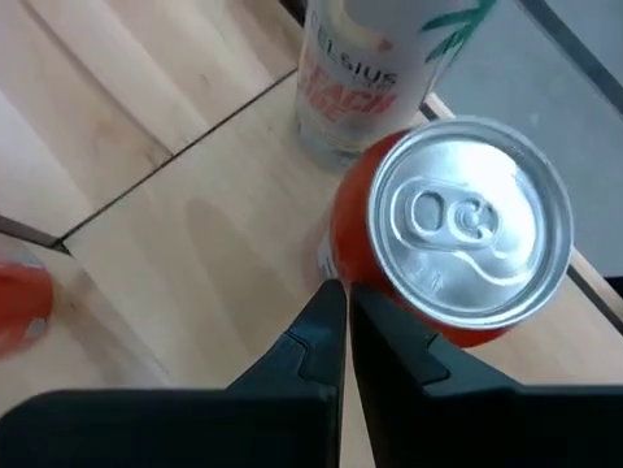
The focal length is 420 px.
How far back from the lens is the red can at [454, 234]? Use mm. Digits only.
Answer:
123
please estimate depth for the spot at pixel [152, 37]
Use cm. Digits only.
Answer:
28.3
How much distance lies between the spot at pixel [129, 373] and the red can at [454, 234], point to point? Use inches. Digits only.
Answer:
8.2
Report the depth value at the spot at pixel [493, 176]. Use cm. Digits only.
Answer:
12.9
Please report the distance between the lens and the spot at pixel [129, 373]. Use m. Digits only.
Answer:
0.245
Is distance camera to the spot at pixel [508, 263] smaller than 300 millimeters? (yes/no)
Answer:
Yes.
